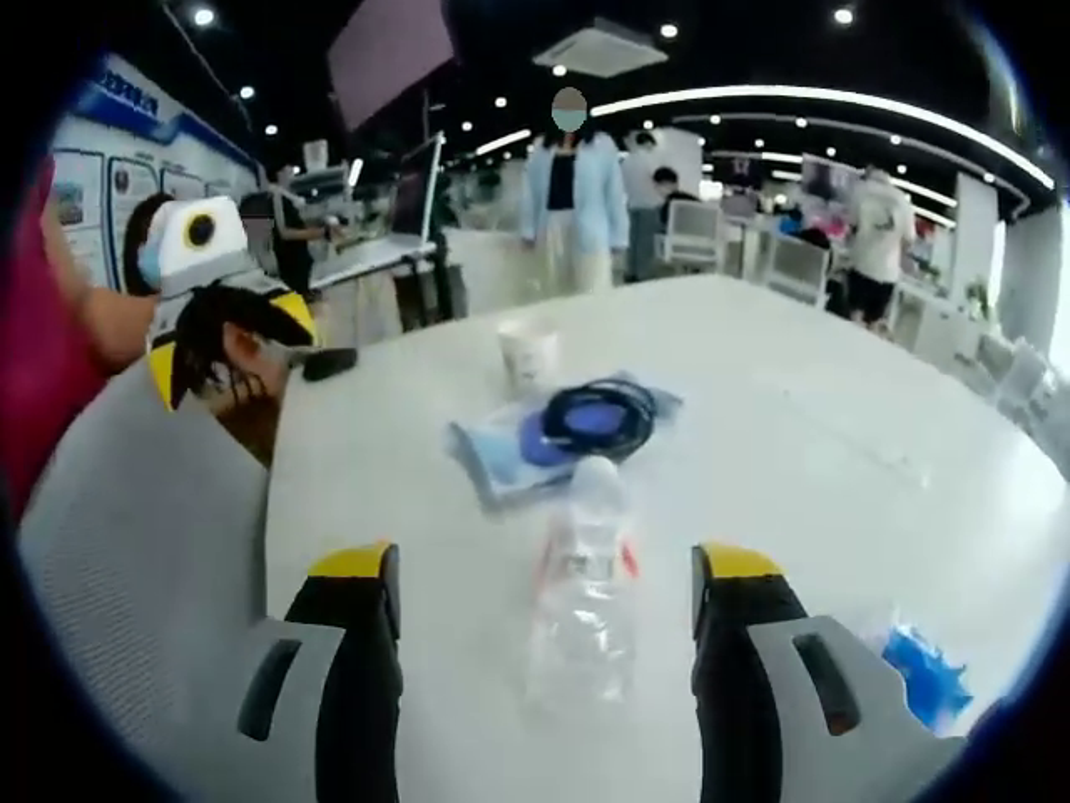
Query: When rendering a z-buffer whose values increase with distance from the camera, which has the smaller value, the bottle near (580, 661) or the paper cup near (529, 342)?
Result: The bottle
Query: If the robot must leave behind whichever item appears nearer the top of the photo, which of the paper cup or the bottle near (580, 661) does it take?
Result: The bottle
